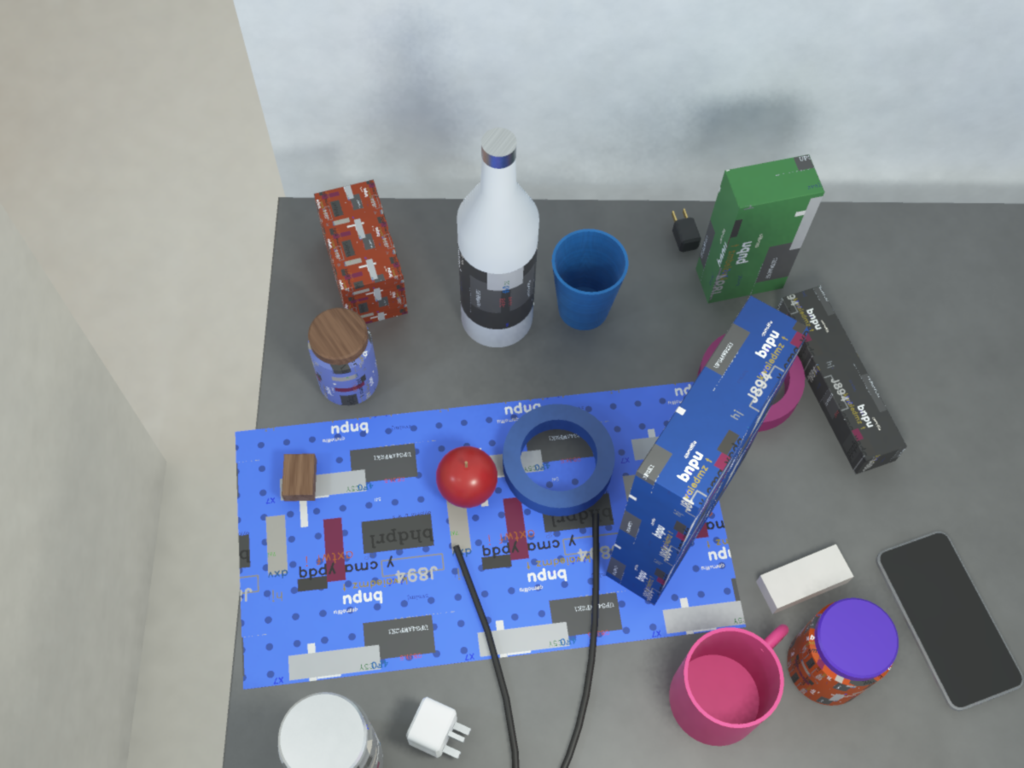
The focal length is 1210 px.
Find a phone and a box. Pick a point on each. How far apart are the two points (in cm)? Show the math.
Phone: at (949, 621), depth ≈ 114.1 cm
Box: at (362, 251), depth ≈ 122.3 cm
Gap across the image ≈ 66.8 cm
Depth gap = 122.3 − 114.1 = 8.2 cm
Straight-line distance = √(gap across the image² + depth gap²) = √(66.8² + 8.2²) = 67.3 cm
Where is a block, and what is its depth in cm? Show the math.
Position in the image: (299, 477)
Edge pixels: (299, 454), (299, 500)
Span in the image = 500 − 454 = 46 px
True span ≈ 4.6 cm
Depth = focal length × true span ÷ span in the image = 1210 × 4.6 ÷ 46 = 121.0 cm
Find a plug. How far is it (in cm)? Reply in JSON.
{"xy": [686, 233], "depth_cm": 130.6}
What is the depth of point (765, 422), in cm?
121.2
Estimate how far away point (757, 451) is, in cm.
122.2
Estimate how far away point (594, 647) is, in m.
1.13
